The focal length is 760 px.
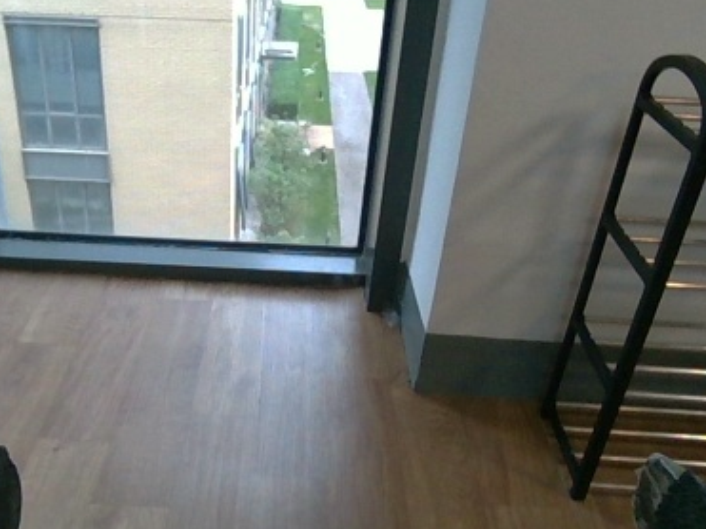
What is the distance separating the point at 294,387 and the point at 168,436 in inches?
7.56

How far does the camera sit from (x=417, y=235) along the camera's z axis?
1.101m

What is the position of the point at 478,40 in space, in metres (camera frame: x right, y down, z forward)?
(0.129, -0.234, 0.841)

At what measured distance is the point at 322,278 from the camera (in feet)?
4.217

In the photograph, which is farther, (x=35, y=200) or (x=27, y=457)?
(x=35, y=200)

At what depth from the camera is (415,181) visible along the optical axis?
1.107 meters

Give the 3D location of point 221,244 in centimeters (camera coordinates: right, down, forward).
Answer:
(-23.2, -3.5, 132.4)

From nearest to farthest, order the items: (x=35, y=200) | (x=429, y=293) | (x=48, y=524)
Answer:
(x=48, y=524), (x=429, y=293), (x=35, y=200)

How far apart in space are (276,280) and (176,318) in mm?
192

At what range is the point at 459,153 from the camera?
0.882 meters

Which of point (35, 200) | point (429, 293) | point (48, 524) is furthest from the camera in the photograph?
point (35, 200)

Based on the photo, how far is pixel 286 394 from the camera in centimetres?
102.5

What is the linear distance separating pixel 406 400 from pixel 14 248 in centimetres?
74.0

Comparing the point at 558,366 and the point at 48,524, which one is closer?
the point at 48,524

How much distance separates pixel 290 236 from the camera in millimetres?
1324

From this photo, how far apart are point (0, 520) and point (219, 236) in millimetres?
1249

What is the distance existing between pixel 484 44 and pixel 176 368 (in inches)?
23.05

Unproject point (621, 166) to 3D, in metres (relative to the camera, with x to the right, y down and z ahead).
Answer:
(0.288, -0.105, 0.879)

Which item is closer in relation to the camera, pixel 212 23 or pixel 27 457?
pixel 27 457

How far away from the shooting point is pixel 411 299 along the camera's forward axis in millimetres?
1103

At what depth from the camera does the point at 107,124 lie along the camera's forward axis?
1.229m

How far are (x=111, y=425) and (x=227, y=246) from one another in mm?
463

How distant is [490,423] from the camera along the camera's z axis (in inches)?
39.37
